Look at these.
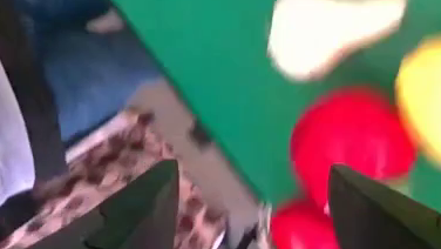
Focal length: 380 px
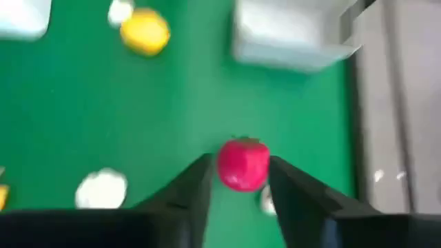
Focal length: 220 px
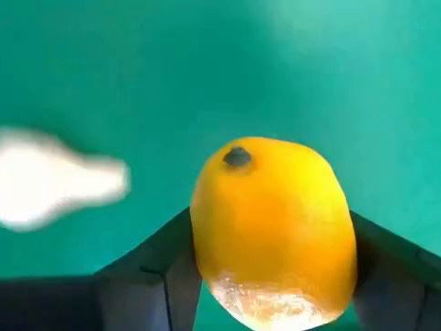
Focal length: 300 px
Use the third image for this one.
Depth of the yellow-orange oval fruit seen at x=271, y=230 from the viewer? 7.0 cm
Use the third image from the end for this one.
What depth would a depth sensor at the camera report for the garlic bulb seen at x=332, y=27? 19.6 cm
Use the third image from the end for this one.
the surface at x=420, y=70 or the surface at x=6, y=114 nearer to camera The surface at x=420, y=70
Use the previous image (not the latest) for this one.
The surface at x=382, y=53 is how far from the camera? 44.3 cm
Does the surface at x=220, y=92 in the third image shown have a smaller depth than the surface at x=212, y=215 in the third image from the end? Yes
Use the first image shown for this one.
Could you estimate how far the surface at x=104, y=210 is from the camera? 7.4 cm
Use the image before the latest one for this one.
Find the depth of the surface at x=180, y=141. 34.2 cm
